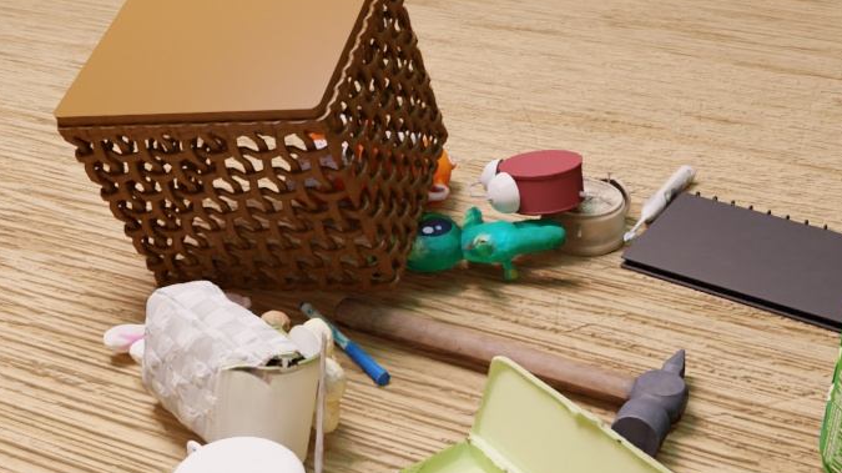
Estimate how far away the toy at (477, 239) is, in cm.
110.0
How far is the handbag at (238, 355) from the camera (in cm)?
89.1
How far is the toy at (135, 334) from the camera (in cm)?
99.6
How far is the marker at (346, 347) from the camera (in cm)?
100.5
